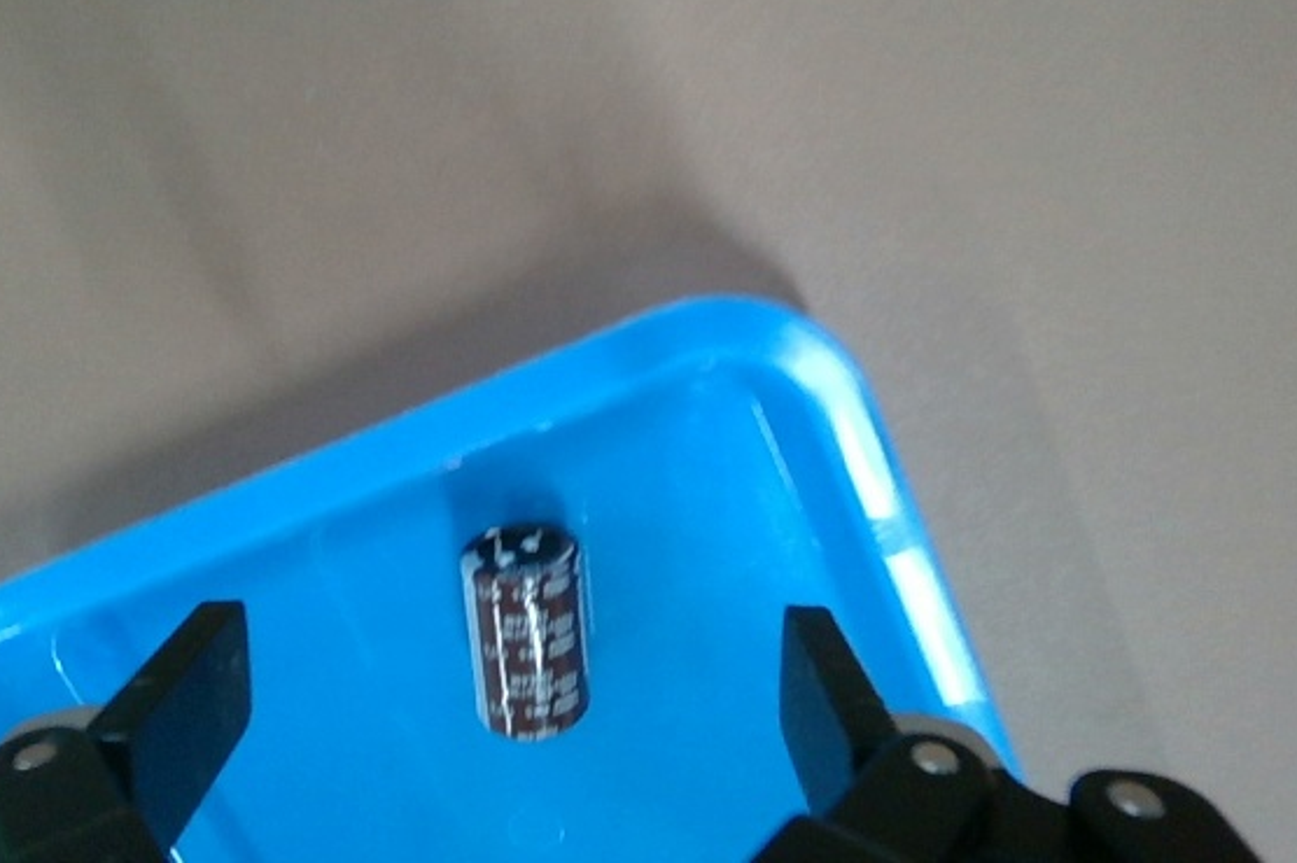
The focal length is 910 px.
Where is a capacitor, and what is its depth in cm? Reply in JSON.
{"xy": [530, 633], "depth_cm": 21.9}
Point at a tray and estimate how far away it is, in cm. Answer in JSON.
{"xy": [752, 446], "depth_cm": 23.4}
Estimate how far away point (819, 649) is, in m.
0.13
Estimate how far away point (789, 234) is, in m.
0.23
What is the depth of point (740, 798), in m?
0.26
